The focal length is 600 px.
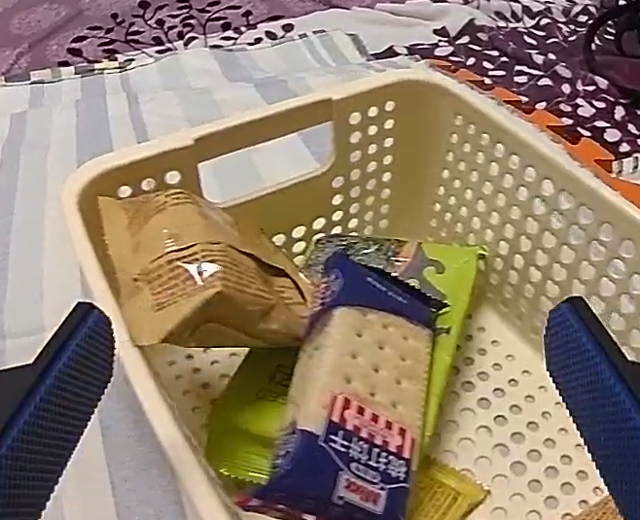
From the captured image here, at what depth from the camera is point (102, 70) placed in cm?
66.6

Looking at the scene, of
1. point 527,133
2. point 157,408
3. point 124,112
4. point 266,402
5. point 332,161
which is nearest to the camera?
point 157,408

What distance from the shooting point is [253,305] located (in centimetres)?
20.1

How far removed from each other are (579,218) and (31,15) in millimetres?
848

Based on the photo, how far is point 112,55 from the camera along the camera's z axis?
2.298 ft

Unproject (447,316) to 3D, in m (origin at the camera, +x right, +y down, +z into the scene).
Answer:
(0.054, 0.025, 0.252)

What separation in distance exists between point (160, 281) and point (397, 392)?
89 mm

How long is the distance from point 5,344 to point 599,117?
655 millimetres

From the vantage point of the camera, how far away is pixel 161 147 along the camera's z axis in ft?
0.789

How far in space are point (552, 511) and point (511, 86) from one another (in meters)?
0.570

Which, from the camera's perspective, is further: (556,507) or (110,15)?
(110,15)

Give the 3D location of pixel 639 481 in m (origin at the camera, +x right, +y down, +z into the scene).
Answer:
(0.046, 0.035, 0.076)

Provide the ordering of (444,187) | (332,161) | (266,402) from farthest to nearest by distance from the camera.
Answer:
(444,187)
(332,161)
(266,402)

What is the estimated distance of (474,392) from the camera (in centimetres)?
27.8

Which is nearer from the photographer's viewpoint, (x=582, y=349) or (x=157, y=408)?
(x=582, y=349)

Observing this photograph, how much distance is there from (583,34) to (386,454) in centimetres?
84.1

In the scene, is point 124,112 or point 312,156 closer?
point 312,156

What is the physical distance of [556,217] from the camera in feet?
0.822

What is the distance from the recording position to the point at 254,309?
20.1cm

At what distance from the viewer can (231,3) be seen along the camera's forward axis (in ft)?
2.698

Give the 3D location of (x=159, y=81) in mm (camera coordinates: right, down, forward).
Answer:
(-184, -198, 641)

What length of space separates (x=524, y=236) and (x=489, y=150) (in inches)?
1.75

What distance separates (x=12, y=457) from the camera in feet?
0.251
